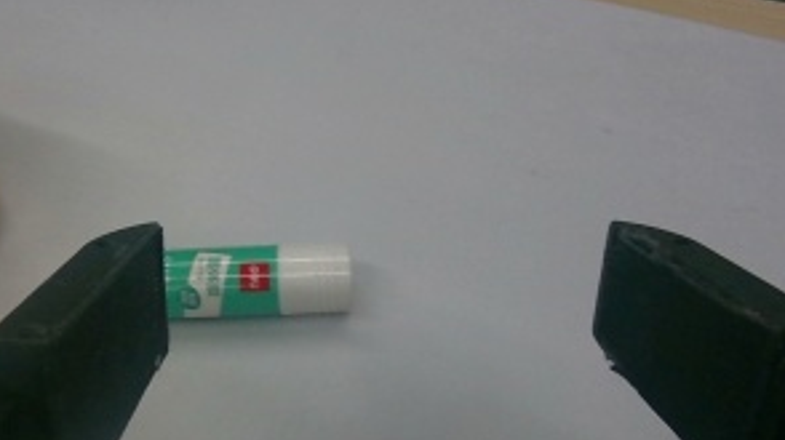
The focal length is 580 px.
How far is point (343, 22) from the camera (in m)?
0.340
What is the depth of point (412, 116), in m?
0.285
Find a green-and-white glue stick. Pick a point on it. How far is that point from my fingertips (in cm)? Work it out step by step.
Where the fingertips would meet: pixel (373, 254), depth ≈ 11.2 cm
Green-and-white glue stick: pixel (292, 278), depth ≈ 19.7 cm
Ahead = object depth − fingertip depth = 19.7 − 11.2 = 8.5 cm
Right of the fingertips ≈ -2.1 cm
Down from the fingertips ≈ 1.3 cm
Total distance = √(ahead² + right² + down²) = √(8.5² + (-2.1)² + 1.3²) = 8.9 cm
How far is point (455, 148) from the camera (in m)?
0.270
